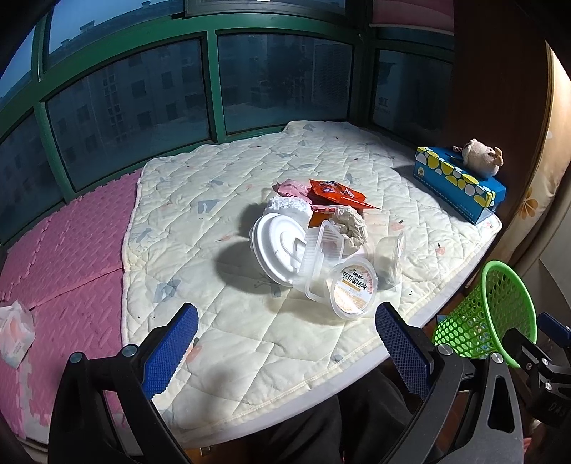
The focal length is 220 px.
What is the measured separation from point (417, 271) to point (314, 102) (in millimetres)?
776

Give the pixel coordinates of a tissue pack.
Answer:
(16, 330)

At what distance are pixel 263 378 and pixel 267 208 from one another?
0.210 meters

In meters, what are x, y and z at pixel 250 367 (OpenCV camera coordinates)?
(-0.035, 0.127, 0.197)

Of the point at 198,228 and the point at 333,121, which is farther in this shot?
the point at 333,121

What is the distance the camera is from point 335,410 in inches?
10.20

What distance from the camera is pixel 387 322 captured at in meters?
0.094

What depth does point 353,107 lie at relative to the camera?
2.660 feet

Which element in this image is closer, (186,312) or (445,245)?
(186,312)

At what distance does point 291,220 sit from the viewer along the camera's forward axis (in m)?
0.279

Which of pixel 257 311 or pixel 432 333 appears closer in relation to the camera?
pixel 257 311

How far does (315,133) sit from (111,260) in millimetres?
708

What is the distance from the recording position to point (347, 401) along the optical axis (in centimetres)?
27.0

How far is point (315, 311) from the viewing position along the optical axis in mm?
244

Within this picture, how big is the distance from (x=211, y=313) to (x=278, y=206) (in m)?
0.162

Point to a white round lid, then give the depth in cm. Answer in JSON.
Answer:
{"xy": [277, 246], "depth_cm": 24.0}

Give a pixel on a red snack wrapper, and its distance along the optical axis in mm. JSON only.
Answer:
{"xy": [337, 193], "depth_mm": 329}

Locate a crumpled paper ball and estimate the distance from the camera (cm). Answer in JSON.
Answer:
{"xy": [352, 225], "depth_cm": 28.4}

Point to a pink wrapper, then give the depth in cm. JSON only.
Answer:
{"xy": [291, 187], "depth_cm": 31.9}

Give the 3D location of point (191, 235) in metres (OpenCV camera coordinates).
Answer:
(-0.154, -0.012, 0.339)

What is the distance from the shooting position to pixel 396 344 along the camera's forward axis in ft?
0.271

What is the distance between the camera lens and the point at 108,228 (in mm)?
361
